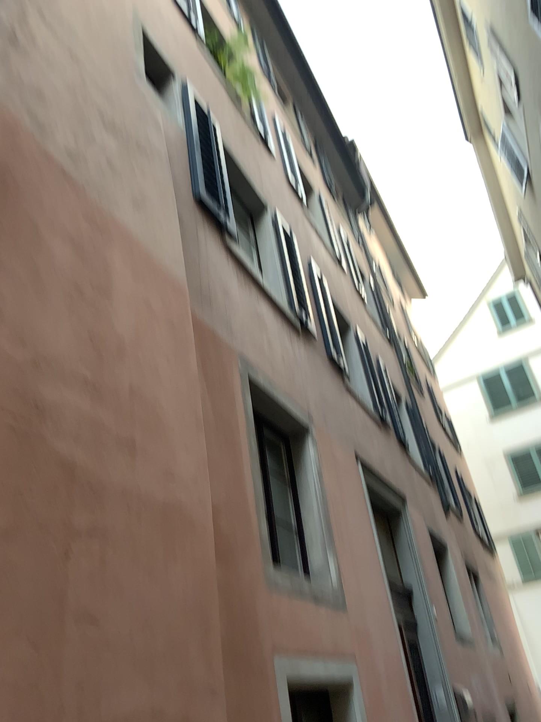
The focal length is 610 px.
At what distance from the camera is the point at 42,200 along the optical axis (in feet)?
7.58

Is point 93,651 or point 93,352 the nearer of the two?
point 93,651

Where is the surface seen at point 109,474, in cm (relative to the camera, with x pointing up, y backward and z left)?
(-40, -209, 56)

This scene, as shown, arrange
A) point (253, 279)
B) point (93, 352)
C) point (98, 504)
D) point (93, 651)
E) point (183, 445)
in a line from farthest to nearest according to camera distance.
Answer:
1. point (253, 279)
2. point (183, 445)
3. point (93, 352)
4. point (98, 504)
5. point (93, 651)

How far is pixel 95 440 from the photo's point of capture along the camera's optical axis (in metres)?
2.09

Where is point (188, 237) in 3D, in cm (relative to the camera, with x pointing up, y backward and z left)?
(77, -381, 52)

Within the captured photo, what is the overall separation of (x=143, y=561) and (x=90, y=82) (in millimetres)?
2470

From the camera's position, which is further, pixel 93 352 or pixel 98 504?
pixel 93 352

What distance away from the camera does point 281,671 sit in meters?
3.19

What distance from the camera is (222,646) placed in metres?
2.51

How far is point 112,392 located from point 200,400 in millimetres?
812

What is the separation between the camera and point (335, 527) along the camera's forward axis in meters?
4.66

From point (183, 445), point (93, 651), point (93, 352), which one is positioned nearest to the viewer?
point (93, 651)

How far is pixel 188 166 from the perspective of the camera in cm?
429

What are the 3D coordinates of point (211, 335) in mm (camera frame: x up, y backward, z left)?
(142, -3645, 363)

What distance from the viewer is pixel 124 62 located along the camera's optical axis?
150 inches

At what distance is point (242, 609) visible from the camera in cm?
290

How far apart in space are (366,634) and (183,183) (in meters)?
3.47

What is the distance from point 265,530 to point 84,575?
2005 millimetres

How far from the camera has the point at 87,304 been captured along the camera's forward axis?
234cm

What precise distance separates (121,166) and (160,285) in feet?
2.20

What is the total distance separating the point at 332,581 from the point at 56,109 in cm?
338

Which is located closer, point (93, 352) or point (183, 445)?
point (93, 352)
